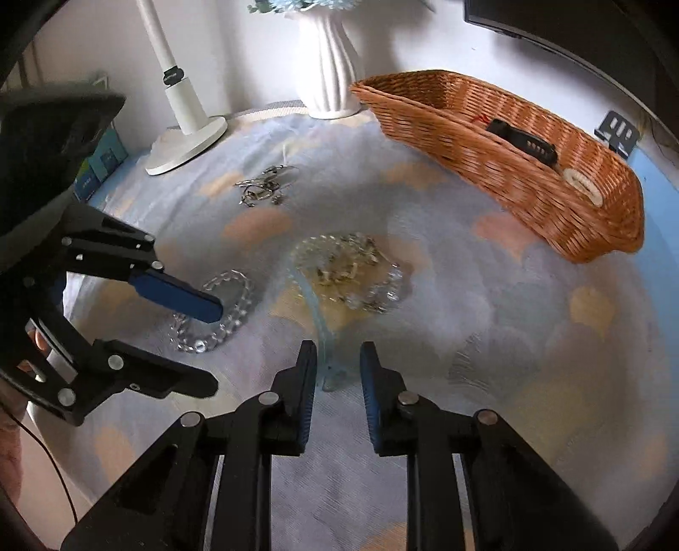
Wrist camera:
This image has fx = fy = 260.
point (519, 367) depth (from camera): 11.2 cm
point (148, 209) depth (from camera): 25.1 cm
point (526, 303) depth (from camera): 13.2 cm
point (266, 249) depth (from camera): 18.1 cm
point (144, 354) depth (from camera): 8.4 cm
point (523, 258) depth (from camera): 15.1 cm
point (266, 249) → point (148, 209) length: 20.7 cm
